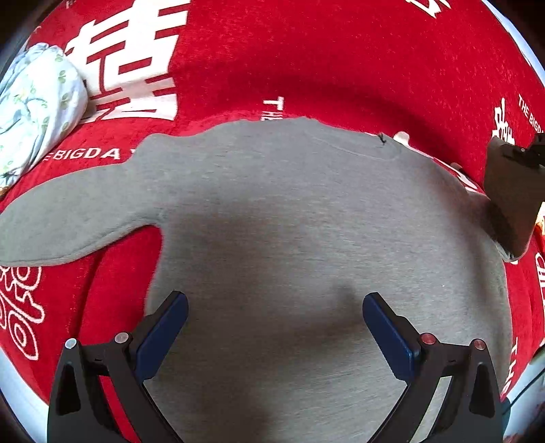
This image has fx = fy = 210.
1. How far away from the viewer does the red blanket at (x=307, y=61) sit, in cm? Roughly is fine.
23 cm
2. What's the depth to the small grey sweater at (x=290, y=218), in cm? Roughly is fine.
16 cm
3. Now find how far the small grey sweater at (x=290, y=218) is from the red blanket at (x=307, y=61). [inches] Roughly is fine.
10 in
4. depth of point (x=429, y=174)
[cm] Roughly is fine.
25 cm
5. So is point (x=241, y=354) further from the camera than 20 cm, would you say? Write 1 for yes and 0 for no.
0
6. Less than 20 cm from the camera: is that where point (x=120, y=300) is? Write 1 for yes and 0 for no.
1
